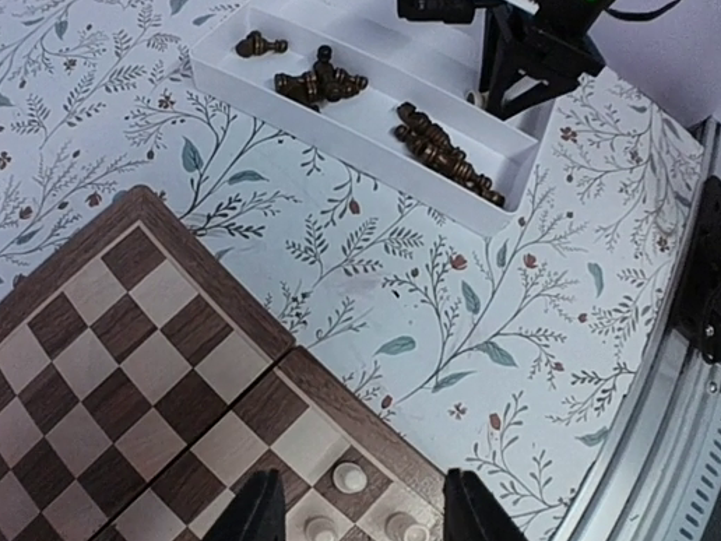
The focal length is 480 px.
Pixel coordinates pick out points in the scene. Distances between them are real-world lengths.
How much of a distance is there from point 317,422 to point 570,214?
9.87 inches

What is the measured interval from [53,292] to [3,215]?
100 mm

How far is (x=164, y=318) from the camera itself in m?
0.248

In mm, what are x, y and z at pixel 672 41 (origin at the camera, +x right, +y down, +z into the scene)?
(359, -259, 420)

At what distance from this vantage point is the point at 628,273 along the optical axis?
339 millimetres

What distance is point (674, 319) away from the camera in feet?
1.073

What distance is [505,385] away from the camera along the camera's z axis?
28.9 centimetres

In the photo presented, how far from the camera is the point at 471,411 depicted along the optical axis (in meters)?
0.280

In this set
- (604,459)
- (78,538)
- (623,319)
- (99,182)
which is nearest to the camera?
(78,538)

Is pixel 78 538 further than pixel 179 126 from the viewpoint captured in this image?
No

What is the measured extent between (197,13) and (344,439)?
1.245ft

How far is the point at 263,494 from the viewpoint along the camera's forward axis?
0.084 metres

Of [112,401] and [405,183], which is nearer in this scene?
[112,401]

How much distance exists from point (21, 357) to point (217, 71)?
230 mm

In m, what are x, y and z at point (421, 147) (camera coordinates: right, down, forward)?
(0.044, -0.088, 0.333)

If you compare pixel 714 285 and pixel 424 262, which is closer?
pixel 424 262

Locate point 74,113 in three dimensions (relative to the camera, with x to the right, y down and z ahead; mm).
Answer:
(-227, -122, 317)

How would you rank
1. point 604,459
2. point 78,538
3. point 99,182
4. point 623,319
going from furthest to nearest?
point 623,319, point 99,182, point 604,459, point 78,538

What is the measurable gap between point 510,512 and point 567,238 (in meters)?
0.203

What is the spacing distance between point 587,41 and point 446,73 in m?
0.133

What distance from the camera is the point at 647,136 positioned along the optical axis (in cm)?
40.9

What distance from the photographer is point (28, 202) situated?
0.931ft

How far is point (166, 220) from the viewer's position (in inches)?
10.62
